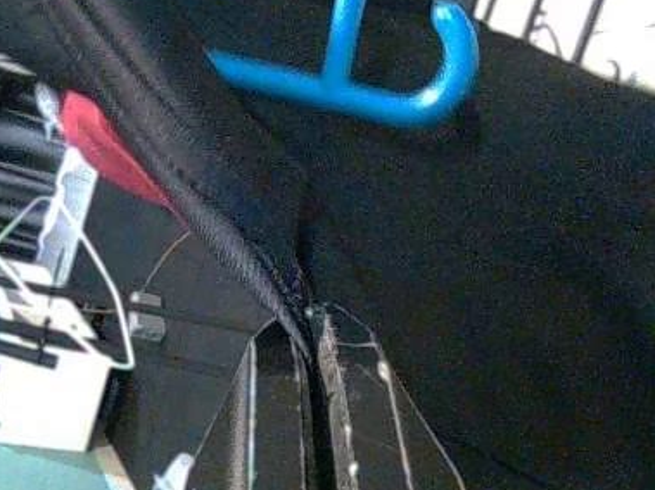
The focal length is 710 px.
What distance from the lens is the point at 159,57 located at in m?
0.095

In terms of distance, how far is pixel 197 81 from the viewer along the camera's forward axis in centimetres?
9.6

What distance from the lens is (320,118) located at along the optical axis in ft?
0.502

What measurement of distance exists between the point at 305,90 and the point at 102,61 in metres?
0.044

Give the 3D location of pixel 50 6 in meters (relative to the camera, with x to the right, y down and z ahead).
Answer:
(-0.041, -0.035, 0.099)

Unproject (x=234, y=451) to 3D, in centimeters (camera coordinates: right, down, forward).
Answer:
(-1.0, 2.1, 7.1)

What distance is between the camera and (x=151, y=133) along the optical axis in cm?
9.4

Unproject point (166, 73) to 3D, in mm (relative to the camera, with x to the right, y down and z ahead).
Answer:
(-22, -24, 94)

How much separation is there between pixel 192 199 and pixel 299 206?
0.021 metres

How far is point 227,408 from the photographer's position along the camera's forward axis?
78 mm

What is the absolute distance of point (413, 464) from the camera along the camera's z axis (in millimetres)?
71

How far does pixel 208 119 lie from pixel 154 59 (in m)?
0.011

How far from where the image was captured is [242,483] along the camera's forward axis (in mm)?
67

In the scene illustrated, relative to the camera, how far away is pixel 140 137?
9.5 centimetres

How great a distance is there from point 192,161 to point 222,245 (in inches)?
0.48

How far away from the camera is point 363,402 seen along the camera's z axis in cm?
7.6
